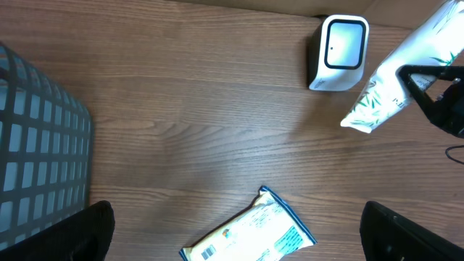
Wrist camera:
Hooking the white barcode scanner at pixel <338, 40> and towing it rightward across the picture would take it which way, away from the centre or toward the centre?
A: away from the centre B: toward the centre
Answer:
A
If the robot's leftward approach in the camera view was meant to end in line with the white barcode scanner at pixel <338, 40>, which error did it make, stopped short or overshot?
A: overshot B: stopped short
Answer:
A
